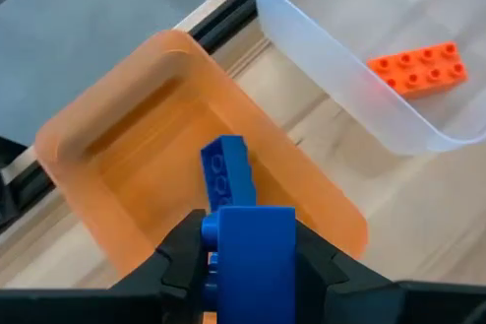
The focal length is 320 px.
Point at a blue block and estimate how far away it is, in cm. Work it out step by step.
Position in the image: (258, 227)
Endpoints: (217, 271), (294, 272)
Size in pixels = sqrt((294 - 217)^2 + (272 - 271)^2) = 77 px
Actual size: about 1.9 cm
Distance = focal length * actual size / size in pixels = 320 * 1.9 / 77 = 7.9 cm
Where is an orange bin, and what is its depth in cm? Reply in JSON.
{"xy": [120, 144], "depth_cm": 26.6}
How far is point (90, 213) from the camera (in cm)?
22.8
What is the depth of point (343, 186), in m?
0.245
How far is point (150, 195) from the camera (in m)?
0.258
